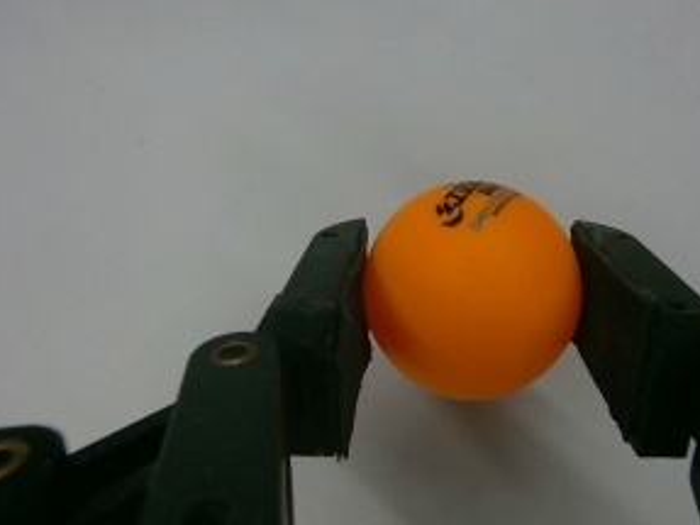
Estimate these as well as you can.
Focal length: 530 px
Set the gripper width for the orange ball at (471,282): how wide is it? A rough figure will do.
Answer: About 34 mm
